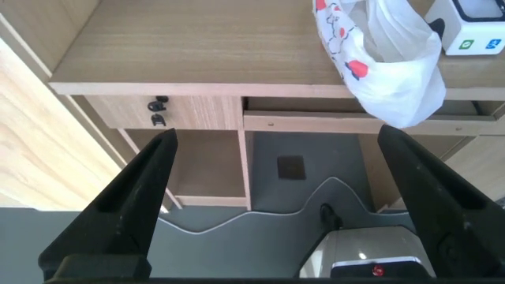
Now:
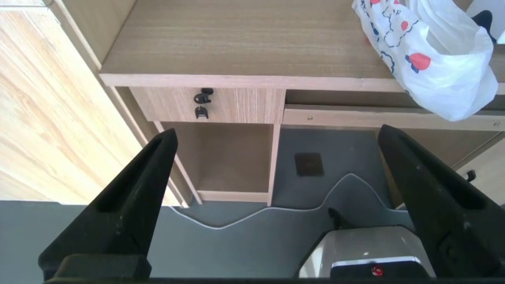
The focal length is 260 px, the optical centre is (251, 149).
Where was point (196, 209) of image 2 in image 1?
[176, 214]
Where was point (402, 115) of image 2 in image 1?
[362, 120]
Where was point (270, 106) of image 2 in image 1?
[228, 112]
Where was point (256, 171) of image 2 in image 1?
[235, 176]
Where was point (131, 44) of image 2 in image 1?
[85, 52]
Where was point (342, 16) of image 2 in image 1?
[302, 21]
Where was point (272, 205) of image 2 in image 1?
[252, 209]
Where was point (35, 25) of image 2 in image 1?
out of view
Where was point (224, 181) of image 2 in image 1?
[202, 186]
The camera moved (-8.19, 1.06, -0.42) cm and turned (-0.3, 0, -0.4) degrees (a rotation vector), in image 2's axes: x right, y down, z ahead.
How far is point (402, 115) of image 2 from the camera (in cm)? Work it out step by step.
Same point in image 1: (362, 120)
Lens distortion: small
Corrected for the turn = (362, 120) rotated by (0.3, 0, 0.4) degrees = (362, 119)
Parallax in x = 362 - 402 = -40 px
Pixels from centre = 362 - 251 = 111 px
Depth = (focal length * move right - pixels from centre * move ahead) / parallax = (260 * (-8.19) - 111 * (-0.42)) / (-40) = (-2129.4 - (-46.62)) / (-40) = -2082.78 / (-40) = 52.1 cm
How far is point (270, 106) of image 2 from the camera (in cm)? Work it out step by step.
Same point in image 1: (228, 112)
Lens distortion: small
Corrected for the turn = (228, 112) rotated by (0.3, 0, 0.4) degrees = (228, 110)
Parallax in x = 228 - 270 = -42 px
Pixels from centre = 228 - 251 = -23 px
Depth = (focal length * move right - pixels from centre * move ahead) / parallax = (260 * (-8.19) - (-23) * (-0.42)) / (-42) = (-2129.4 - 9.66) / (-42) = -2139.06 / (-42) = 50.9 cm
